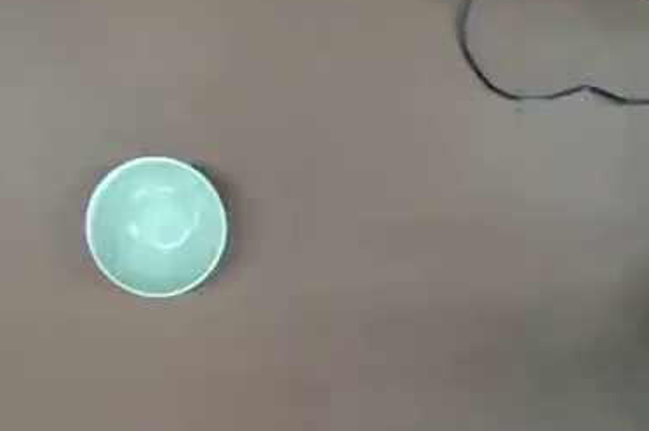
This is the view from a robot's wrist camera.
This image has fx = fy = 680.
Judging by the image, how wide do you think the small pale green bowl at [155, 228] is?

125 millimetres

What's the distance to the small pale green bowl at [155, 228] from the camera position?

625 millimetres

